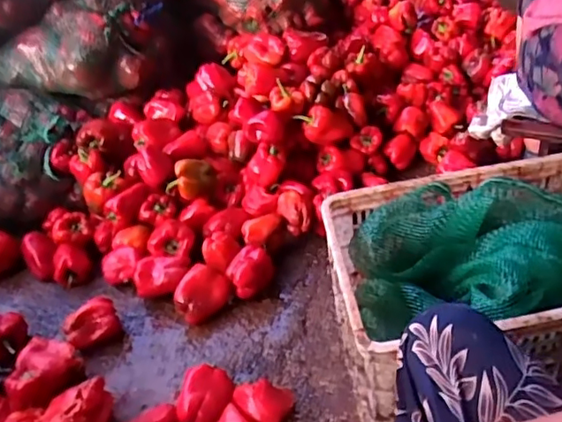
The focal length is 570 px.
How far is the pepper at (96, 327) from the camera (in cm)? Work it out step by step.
Edge pixels: (64, 337), (118, 316)
Real size ≈ 11.7 cm
Size in pixels = √((118 − 64)² + (337 − 316)²) = 58 px
Distance = focal length × real size ÷ size in pixels = 570 × 11.7 ÷ 58 = 115.0 cm
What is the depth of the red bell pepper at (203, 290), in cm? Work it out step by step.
Edge pixels: (180, 315), (224, 273)
Real size ≈ 12.5 cm
Size in pixels = √((224 − 180)² + (315 − 273)²) = 61 px
Distance = focal length × real size ÷ size in pixels = 570 × 12.5 ÷ 61 = 116.8 cm
